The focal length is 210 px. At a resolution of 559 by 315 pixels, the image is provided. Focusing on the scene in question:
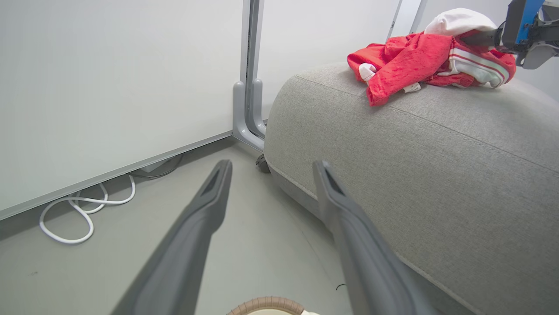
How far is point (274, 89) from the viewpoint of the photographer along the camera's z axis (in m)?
0.785

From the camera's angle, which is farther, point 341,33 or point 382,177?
point 341,33

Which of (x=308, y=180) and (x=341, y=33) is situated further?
(x=341, y=33)

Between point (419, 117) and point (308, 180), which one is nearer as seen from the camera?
point (419, 117)

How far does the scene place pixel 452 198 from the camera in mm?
263

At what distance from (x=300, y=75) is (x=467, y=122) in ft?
0.938

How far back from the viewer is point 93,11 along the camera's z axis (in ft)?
1.116

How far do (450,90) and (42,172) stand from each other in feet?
2.427

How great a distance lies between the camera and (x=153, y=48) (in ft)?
1.436

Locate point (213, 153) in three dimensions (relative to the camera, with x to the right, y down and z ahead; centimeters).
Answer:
(-22.3, 0.9, 71.8)

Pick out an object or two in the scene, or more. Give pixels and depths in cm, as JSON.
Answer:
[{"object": "clothing", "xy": [406, 61], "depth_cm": 30.8}, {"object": "seat", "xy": [436, 175], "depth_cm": 27.2}]

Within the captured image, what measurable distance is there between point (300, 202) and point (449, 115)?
13.09 inches

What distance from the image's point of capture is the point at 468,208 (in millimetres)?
253

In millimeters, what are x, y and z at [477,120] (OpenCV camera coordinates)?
(258, -41, 269)

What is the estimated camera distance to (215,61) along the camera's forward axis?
55.7cm

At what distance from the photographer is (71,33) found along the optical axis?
13.08 inches

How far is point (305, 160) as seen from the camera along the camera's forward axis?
0.421 metres

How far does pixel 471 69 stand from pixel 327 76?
22.8 centimetres
